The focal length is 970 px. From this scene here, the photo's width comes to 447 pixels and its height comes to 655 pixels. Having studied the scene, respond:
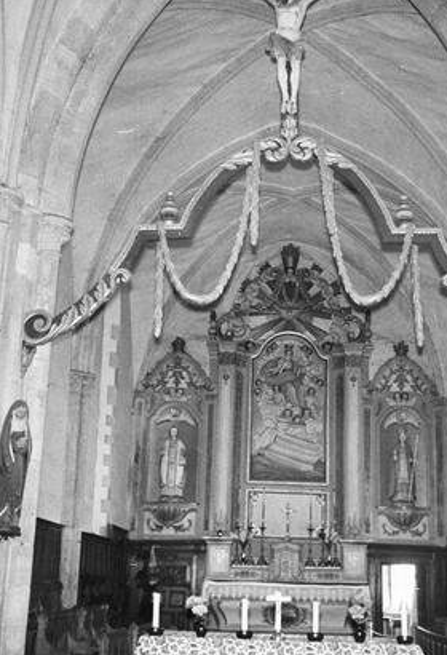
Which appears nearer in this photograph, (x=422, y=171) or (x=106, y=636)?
(x=106, y=636)

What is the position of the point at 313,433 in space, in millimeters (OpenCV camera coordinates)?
(1647, 1938, 17743)

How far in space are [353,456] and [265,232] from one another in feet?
14.6

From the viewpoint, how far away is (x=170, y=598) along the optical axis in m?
17.0

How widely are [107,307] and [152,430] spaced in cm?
323

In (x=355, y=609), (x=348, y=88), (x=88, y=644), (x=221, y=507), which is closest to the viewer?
(x=355, y=609)

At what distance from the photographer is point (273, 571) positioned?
16.3 metres

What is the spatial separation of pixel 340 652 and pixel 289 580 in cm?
822

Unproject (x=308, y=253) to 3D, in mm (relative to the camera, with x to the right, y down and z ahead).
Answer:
(1668, -1449, 18956)

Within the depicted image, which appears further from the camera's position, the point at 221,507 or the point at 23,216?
the point at 221,507

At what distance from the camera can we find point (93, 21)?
9185 mm

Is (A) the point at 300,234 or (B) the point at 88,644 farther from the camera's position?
(A) the point at 300,234

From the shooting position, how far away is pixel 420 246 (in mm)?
15621

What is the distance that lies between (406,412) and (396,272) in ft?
33.5

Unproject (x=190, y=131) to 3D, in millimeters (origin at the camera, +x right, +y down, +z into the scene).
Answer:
(-477, -2858, 14246)

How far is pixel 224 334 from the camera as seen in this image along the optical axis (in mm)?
17952

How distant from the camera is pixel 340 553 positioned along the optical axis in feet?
53.9

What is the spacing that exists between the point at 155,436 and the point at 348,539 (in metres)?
4.13

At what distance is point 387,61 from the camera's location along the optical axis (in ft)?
41.9

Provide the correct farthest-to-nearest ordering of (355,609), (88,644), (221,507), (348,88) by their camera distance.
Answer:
1. (221,507)
2. (348,88)
3. (88,644)
4. (355,609)

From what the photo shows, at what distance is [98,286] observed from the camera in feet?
27.1

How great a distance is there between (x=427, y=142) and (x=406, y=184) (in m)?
1.46

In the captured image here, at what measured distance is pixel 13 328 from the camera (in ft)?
27.3
